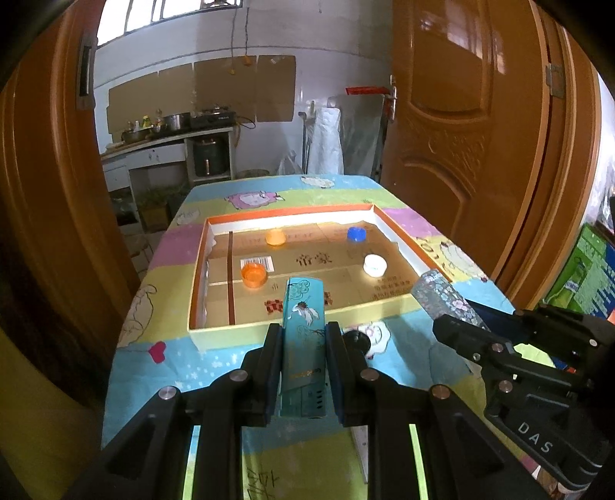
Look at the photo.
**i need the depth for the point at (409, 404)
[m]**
0.065 metres.

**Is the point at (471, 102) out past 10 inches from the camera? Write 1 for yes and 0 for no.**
1

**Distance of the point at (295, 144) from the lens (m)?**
1.919 metres.

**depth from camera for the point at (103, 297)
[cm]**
19.1 centimetres.

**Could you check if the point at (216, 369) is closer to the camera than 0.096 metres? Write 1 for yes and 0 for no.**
0

